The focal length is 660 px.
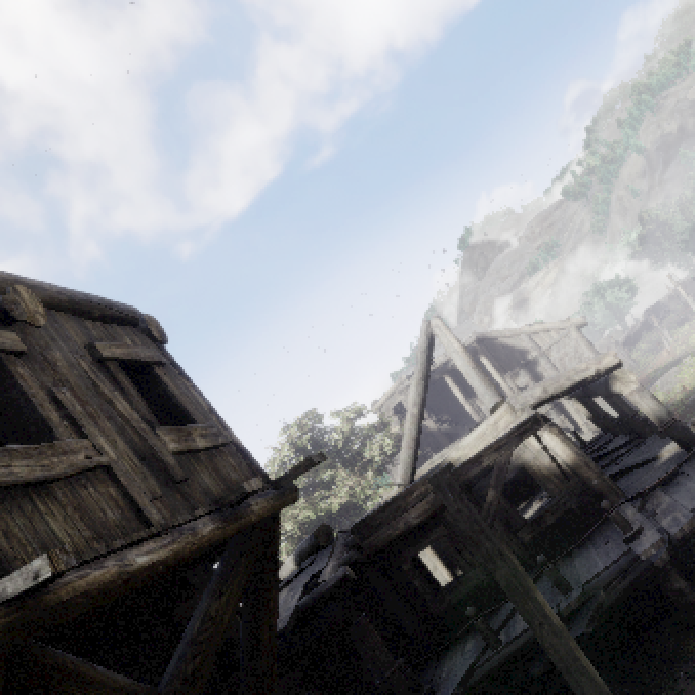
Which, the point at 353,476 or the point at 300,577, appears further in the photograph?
the point at 353,476

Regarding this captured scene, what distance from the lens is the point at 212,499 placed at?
7.11 meters

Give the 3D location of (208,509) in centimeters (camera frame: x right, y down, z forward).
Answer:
(-126, 156, 661)

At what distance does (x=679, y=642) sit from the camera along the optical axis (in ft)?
34.4

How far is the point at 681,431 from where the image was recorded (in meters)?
12.5

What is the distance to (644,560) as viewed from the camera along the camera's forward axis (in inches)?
406

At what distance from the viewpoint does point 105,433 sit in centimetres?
633

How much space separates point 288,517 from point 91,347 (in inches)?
905

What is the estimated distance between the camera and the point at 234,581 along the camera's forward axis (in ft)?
24.0

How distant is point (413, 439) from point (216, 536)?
34.7 feet

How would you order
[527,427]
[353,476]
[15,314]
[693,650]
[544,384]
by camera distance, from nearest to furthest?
[15,314] < [527,427] < [693,650] < [544,384] < [353,476]

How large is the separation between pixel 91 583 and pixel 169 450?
2.29 m

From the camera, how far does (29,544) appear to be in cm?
469

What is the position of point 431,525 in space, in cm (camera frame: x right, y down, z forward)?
(185, 378, 1371)

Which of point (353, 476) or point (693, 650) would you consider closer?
point (693, 650)

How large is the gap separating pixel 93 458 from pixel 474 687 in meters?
8.12

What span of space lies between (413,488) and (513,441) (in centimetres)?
668

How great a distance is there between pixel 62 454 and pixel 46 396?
2.18 feet

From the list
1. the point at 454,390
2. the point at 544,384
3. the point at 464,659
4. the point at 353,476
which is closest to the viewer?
the point at 464,659

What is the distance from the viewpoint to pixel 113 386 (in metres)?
7.13

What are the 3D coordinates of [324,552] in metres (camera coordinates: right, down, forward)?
(-0.34, 4.16, 13.54)

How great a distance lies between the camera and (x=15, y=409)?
5797mm

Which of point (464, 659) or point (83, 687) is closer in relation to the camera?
point (83, 687)
